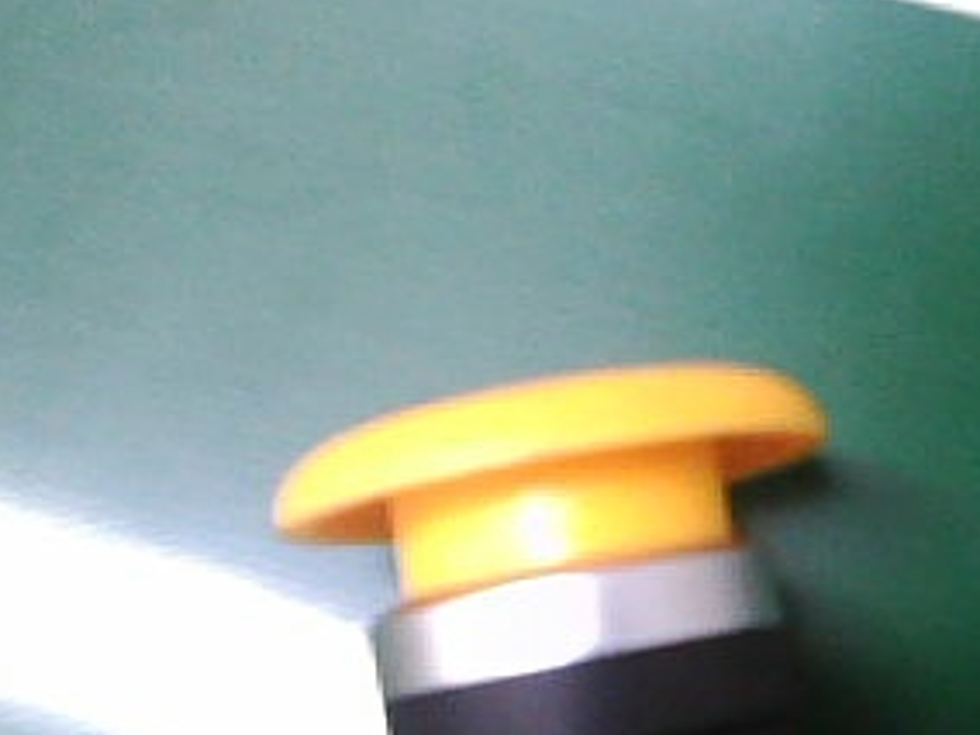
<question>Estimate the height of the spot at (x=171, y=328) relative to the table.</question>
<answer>0 cm</answer>
